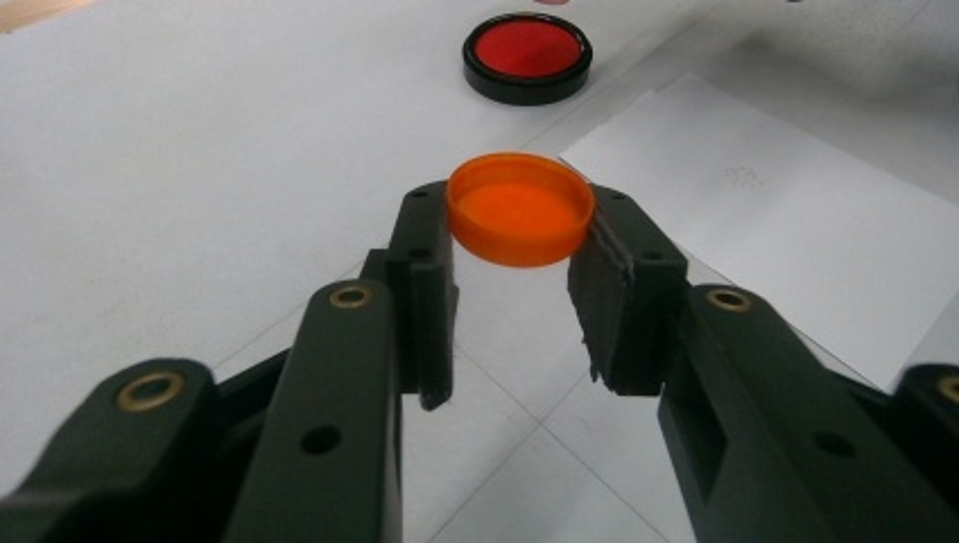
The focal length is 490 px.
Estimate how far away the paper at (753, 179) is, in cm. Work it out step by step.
Actual size ≈ 15.4 cm
Edges: (640, 98), (940, 313)
Size in the image = sqrt((940 - 640)^2 + (313 - 98)^2) = 369 px
Depth = focal length * actual size / size in the image = 490 * 15.4 / 369 = 20.4 cm
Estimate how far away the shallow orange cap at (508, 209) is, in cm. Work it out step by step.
Actual size ≈ 3.2 cm
Edges: (448, 209), (591, 209)
Size in the image = 591 - 448 = 143 px
Depth = focal length * actual size / size in the image = 490 * 3.2 / 143 = 11.0 cm
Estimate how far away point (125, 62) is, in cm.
27.8
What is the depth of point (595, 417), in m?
0.159
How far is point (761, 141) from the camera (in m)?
0.234
